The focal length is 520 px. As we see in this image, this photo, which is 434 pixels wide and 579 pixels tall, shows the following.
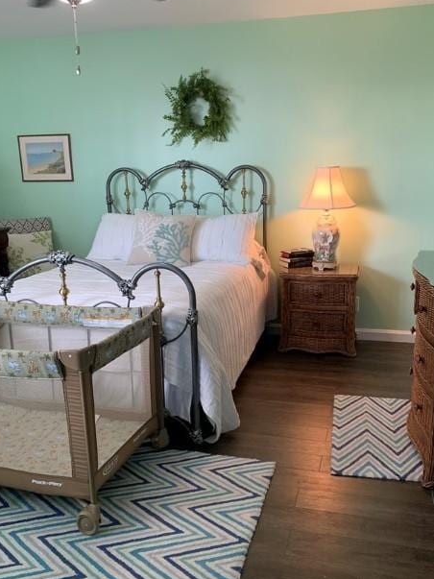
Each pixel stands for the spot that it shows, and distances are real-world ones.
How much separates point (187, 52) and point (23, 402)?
3109 mm

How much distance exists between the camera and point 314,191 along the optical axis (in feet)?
12.4

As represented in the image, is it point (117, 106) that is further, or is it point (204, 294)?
point (117, 106)

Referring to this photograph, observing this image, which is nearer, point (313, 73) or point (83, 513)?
point (83, 513)

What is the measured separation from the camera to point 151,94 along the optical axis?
14.1 feet

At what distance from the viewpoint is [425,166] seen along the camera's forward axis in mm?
3864

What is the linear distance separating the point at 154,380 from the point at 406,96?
9.27 ft

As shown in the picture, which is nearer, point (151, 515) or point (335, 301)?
point (151, 515)

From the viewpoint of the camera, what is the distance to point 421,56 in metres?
3.74

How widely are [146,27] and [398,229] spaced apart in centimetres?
249

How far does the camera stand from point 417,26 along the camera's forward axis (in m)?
3.70

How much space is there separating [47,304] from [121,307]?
41cm

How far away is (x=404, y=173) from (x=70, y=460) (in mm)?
3132

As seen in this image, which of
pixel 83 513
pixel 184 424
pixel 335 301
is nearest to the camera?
pixel 83 513

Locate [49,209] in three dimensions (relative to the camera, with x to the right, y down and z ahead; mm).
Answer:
(-1505, -714, 4768)

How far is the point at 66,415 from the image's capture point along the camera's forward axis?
6.13ft

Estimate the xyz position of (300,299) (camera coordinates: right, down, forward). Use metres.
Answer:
(0.61, 0.07, 3.87)

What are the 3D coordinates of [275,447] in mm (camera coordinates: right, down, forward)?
(288, 786, 2570)

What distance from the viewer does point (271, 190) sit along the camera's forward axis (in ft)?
13.7

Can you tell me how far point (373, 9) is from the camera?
3.72 metres

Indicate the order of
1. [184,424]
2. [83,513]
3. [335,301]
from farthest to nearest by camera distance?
[335,301] → [184,424] → [83,513]

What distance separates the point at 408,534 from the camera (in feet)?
6.30

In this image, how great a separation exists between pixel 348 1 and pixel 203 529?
11.0 ft
